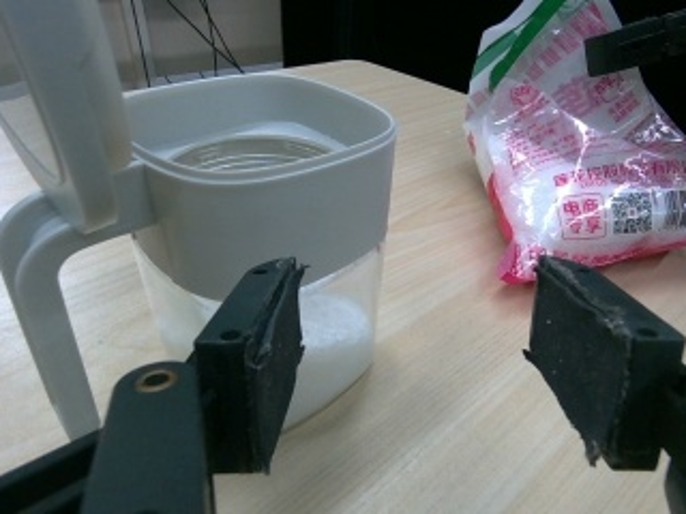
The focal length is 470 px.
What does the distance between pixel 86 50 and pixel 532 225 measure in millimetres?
214

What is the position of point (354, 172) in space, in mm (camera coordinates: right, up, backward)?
(3, 22, -123)

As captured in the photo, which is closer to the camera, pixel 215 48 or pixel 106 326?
pixel 106 326

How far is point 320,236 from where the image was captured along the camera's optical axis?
4.92 inches

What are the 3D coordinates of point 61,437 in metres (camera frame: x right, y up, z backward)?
(-0.097, -0.063, -0.168)

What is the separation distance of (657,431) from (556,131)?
237 mm

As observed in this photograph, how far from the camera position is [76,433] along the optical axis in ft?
0.431

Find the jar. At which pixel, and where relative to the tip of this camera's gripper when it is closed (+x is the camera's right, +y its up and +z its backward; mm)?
(260, 183), offset (-38, 25, 3)

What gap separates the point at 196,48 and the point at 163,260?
1704mm

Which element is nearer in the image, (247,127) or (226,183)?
(226,183)

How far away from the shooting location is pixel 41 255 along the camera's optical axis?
0.112 m

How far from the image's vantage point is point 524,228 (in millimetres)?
238

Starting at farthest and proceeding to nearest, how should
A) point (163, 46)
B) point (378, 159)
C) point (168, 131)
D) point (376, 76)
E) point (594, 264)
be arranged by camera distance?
1. point (163, 46)
2. point (376, 76)
3. point (594, 264)
4. point (168, 131)
5. point (378, 159)

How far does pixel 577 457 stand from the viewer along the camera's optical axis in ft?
0.533

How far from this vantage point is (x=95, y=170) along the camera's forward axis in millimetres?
85

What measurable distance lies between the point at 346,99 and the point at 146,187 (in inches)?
2.82

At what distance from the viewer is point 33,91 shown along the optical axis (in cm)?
7.4

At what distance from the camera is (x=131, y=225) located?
0.390 feet
